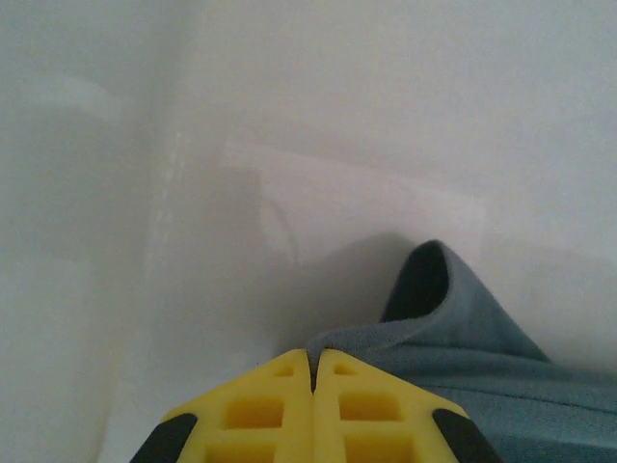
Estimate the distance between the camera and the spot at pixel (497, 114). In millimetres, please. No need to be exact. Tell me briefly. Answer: About 153 millimetres from the camera.
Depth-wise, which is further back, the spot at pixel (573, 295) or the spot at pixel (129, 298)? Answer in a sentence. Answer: The spot at pixel (573, 295) is farther.
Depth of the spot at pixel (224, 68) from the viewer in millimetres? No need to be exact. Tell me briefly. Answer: Somewhere near 128 millimetres.
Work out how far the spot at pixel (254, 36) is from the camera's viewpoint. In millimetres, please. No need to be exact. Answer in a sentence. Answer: I'd say 129 millimetres.
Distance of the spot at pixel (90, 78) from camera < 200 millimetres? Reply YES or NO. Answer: YES
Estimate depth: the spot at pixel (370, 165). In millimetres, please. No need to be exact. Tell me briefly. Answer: Depth: 143 millimetres.
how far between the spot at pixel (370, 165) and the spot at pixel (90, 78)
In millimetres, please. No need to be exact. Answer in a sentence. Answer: It's about 98 millimetres.
